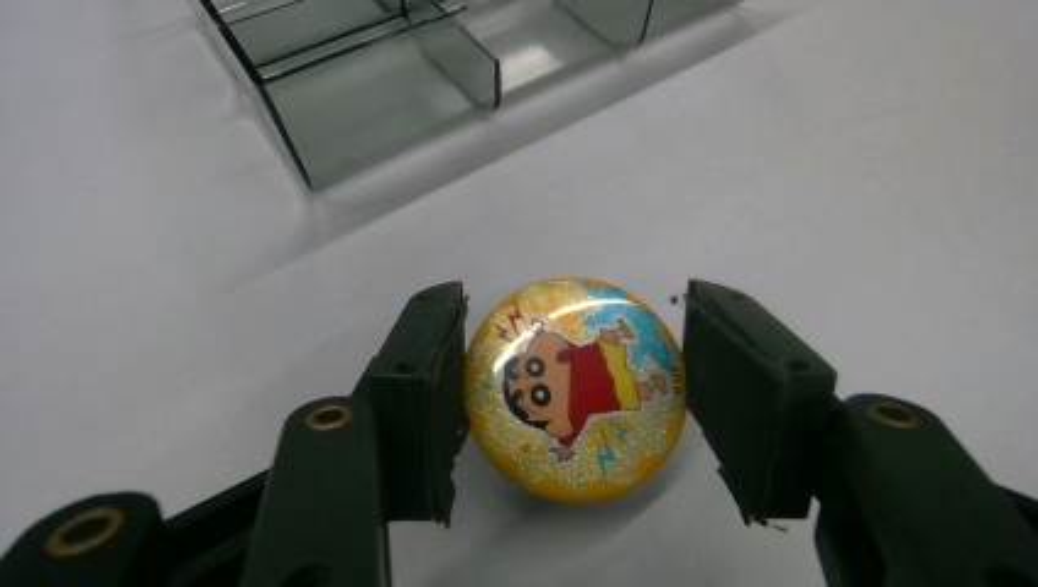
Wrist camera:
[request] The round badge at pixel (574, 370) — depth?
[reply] Approximately 0.087 metres.
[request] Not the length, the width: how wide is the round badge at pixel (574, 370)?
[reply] Approximately 0.036 metres.
